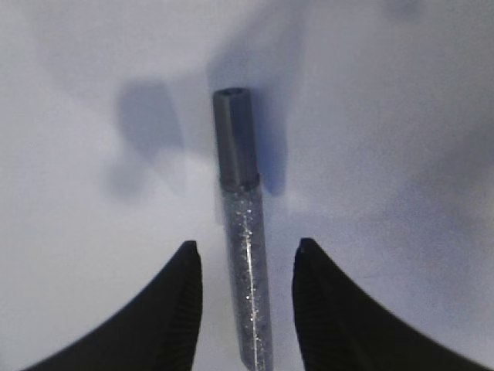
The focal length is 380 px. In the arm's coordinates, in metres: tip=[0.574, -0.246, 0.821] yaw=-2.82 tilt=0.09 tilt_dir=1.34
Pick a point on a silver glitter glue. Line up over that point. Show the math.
Silver glitter glue: pixel (240, 194)
Where the gripper would land: (246, 225)
Offset right in the picture ≈ -0.002 m
Offset up in the picture ≈ 0.012 m
Picture right, in the arm's axes = (cos(yaw), sin(yaw)) = (cos(-2.82), sin(-2.82)) = (-0.949, -0.316)
Picture up, in the arm's axes = (-sin(yaw), cos(yaw)) = (0.316, -0.949)
Move = offset right × picture right + offset up × picture up = -0.002 × (-0.949, -0.316) + 0.012 × (0.316, -0.949) = (0.006, -0.011) m
New position = tip + move = (0.574, -0.246) + (0.006, -0.011) = (0.580, -0.257) m
Length of the move = √(0.006² + (-0.011)²) = 0.013 m
Already lined up (within 0.02 m)? 0.013 < 0.02, so yes
